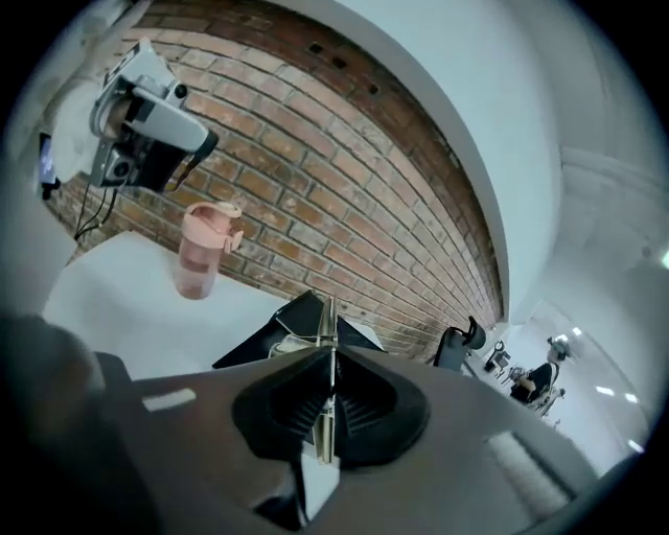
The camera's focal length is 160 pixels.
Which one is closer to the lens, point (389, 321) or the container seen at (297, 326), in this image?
container seen at (297, 326)
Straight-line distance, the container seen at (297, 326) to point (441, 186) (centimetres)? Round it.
65
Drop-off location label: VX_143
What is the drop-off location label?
The drop-off location label is VX_143.
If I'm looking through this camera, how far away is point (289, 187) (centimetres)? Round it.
38
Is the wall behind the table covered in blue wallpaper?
No, the wall behind the table is made of brick, mostly in brown and reddish tones.
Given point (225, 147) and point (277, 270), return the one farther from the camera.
point (277, 270)
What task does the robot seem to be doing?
Possibly reaching toward a table
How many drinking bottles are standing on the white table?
There is one drinking bottle on the white table.
